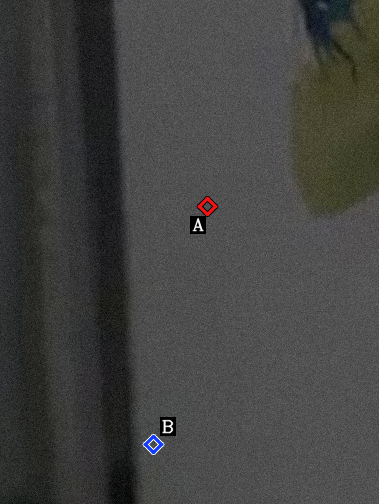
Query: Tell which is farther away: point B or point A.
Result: Point B.
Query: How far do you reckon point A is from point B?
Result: About 0.213 m.
